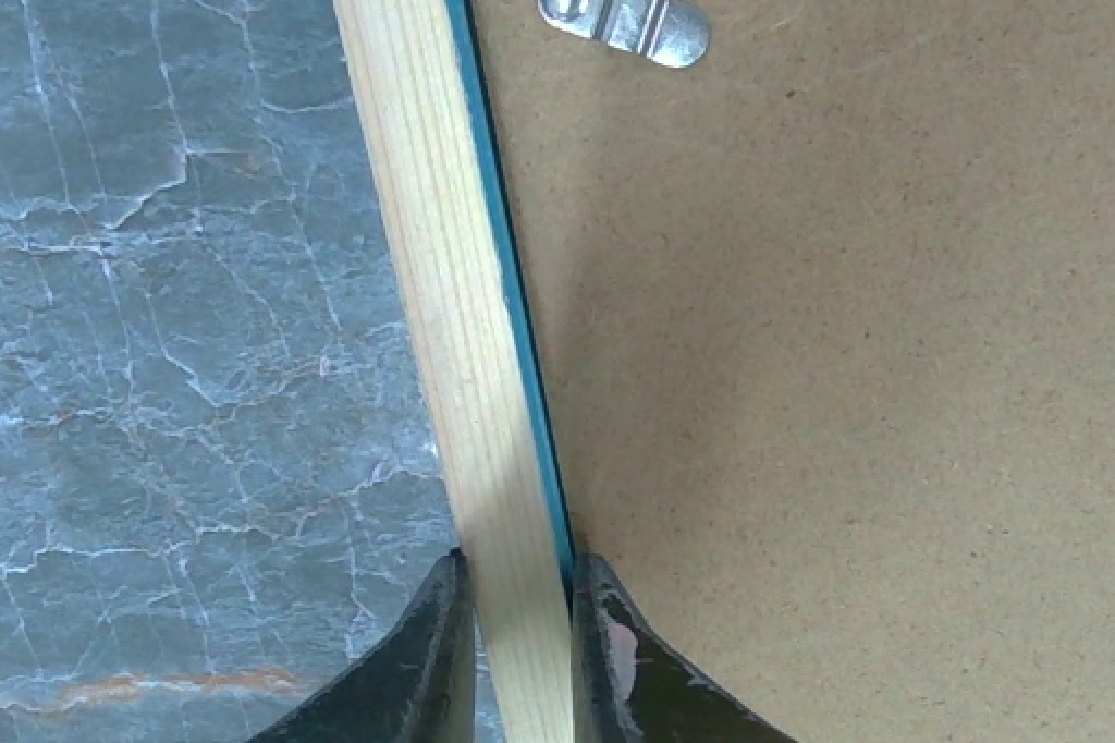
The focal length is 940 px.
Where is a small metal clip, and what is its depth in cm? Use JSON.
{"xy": [608, 11], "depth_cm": 12.9}
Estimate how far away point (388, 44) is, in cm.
13.2
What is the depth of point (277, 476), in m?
0.17
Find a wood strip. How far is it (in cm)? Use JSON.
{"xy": [462, 345], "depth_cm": 14.6}
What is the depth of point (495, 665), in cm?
16.1
